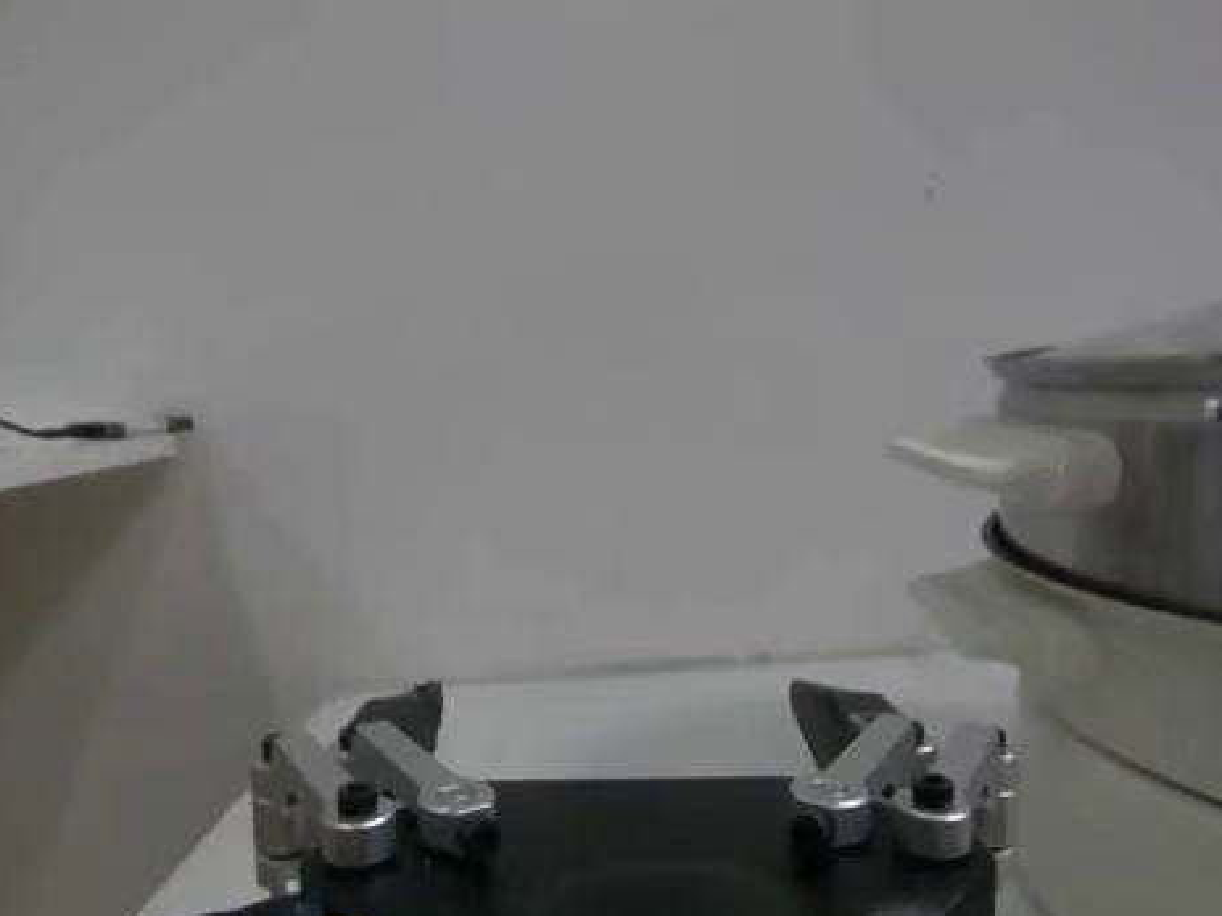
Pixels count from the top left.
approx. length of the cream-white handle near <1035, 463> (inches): 3
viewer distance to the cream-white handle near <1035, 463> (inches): 11
